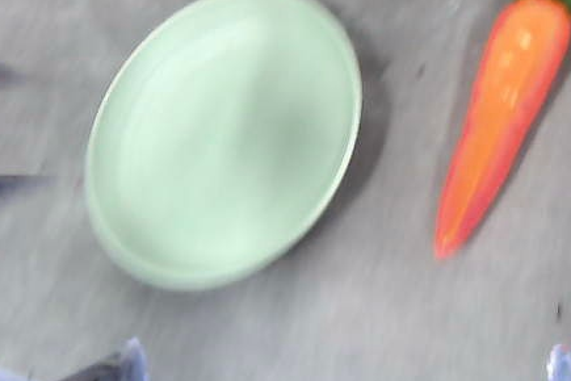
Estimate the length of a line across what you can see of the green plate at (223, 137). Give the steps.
Real size ≈ 21.5 cm
Edges: (127, 269), (320, 5)
Size in pixels = √((320 - 127)² + (269 - 5)²) = 327 px
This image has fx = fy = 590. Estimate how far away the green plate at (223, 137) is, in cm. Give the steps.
Depth = focal length × real size / size in pixels = 590 × 21.5 / 327 = 38.8 cm
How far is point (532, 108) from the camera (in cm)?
31.1
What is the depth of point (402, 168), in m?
0.352
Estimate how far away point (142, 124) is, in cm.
43.4
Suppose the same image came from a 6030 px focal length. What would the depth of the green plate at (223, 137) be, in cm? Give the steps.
Depth = focal length × real size / size in pixels = 6030 × 21.5 / 327 = 396.5 cm
